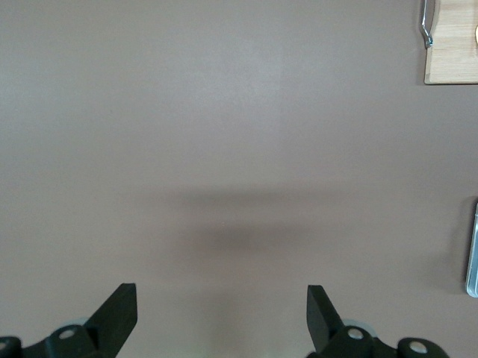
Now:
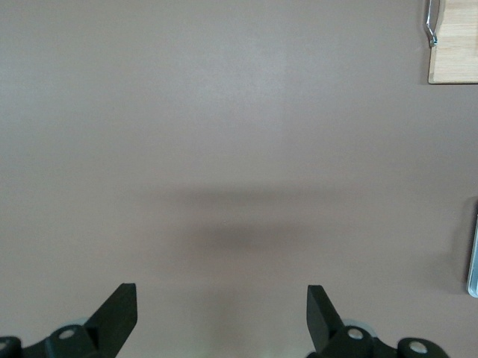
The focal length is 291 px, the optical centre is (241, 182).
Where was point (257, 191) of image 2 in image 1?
[255, 192]
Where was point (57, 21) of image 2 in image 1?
[55, 25]
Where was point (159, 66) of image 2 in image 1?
[156, 68]
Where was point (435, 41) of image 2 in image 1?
[431, 42]
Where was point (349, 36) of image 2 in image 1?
[345, 38]
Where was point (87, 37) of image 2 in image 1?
[84, 41]
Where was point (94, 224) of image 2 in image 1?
[93, 226]
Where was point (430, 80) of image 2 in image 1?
[426, 81]
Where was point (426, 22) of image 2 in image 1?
[422, 23]
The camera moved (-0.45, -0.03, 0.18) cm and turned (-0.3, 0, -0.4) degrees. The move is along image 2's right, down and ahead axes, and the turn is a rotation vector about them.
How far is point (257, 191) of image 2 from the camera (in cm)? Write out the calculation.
Match in image 1: (255, 192)
Lens distortion: small
Corrected for the turn = (255, 192) rotated by (0.3, 0, 0.4) degrees = (255, 191)
Disparity in x = 255 - 257 = -2 px, too small to triangulate
Estimated depth: about 55.6 cm
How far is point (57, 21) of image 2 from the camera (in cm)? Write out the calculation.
Match in image 1: (55, 25)
Lens distortion: small
Corrected for the turn = (55, 25) rotated by (0.3, 0, 0.4) degrees = (56, 22)
Disparity in x = 56 - 57 = -1 px, too small to triangulate
Estimated depth: about 51.3 cm
